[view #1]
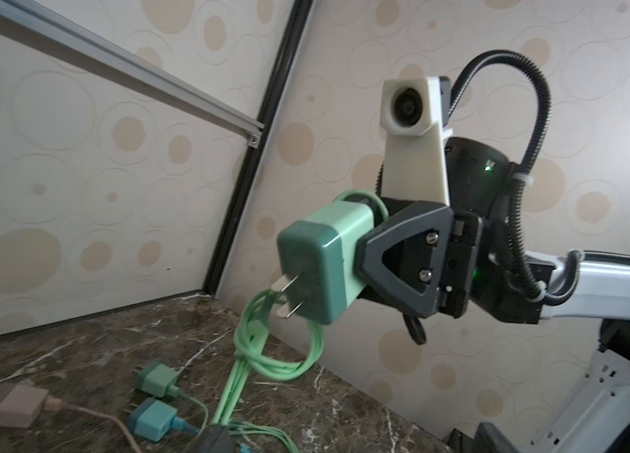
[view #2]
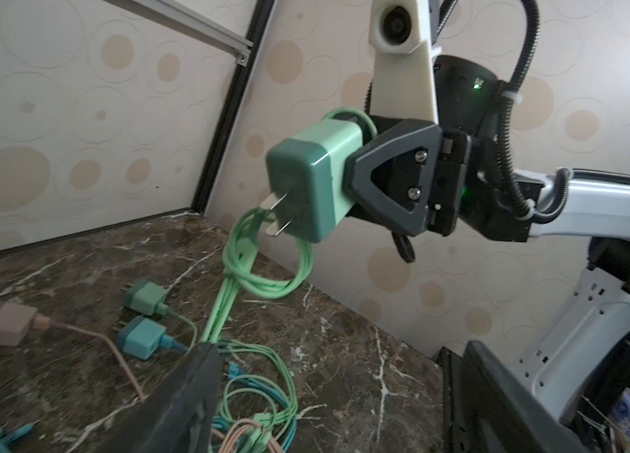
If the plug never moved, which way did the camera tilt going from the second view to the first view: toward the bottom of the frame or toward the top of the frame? toward the top of the frame
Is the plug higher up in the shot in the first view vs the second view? no
